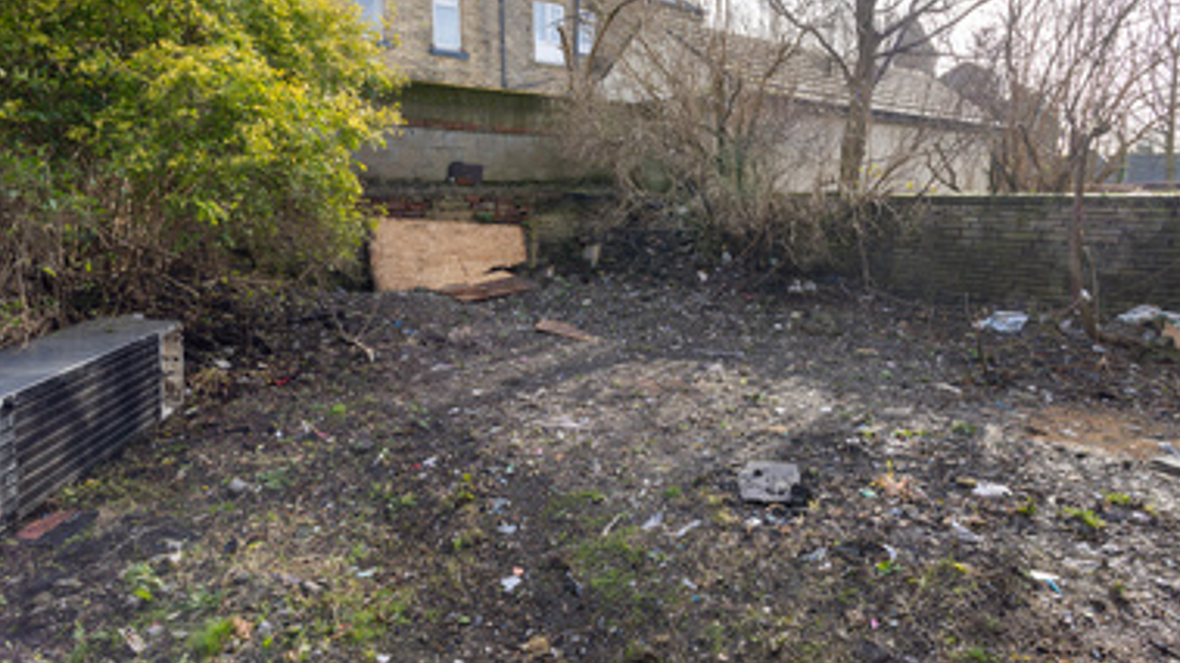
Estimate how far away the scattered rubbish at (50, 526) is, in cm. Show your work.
Endpoints: (18, 539), (75, 509)
Real span ≈ 25.5 cm
Apparent span = √((75 − 18)² + (539 − 509)²) = 64 px
Focal length ≈ 660 px
Distance = focal length × real span ÷ apparent span = 660 × 25.5 ÷ 64 = 263.0 cm
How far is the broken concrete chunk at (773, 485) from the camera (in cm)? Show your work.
Endpoints: (736, 482), (802, 482)
Real span ≈ 28.9 cm
Apparent span = 802 − 736 = 66 px
Distance = focal length × real span ÷ apparent span = 660 × 28.9 ÷ 66 = 289.0 cm
